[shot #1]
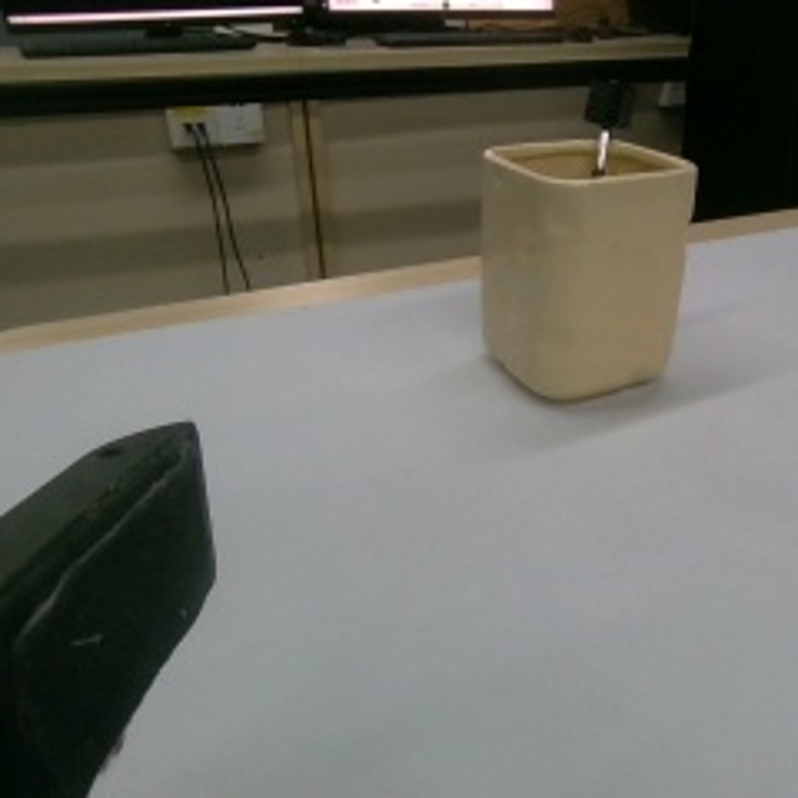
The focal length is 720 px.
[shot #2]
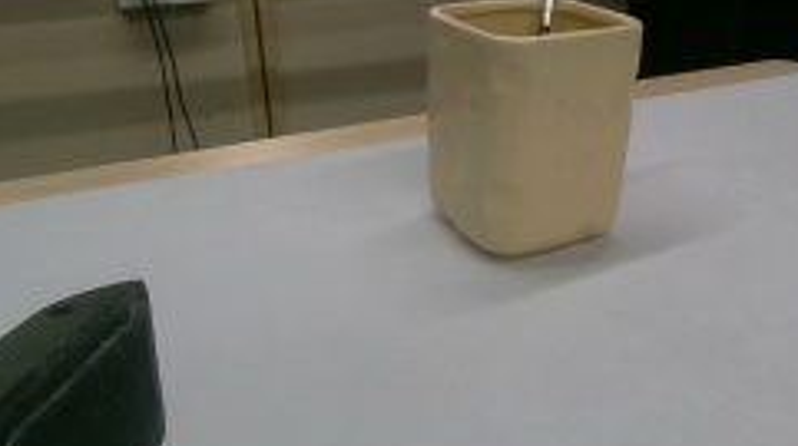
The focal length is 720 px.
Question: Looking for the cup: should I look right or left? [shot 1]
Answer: right

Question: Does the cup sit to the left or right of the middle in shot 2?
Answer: right

